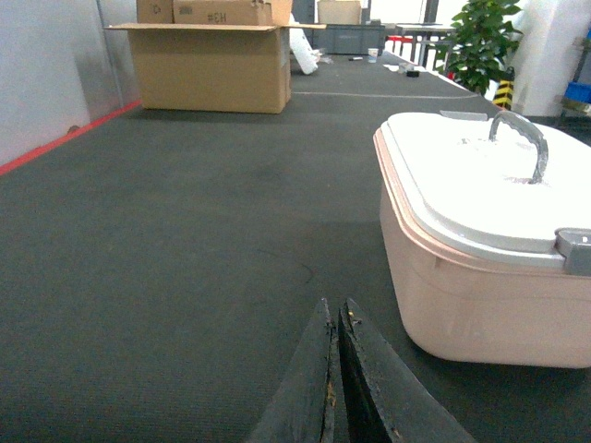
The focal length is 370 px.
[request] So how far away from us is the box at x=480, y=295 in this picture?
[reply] It's roughly 27.9 centimeters from the lens.
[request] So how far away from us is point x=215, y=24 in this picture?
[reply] It's roughly 108.3 centimeters from the lens.
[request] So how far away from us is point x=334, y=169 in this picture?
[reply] It's roughly 78.1 centimeters from the lens.
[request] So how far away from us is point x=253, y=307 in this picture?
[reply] It's roughly 41.2 centimeters from the lens.
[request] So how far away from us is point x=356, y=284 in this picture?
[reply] It's roughly 44.6 centimeters from the lens.
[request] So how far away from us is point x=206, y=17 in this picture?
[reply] It's roughly 108.0 centimeters from the lens.
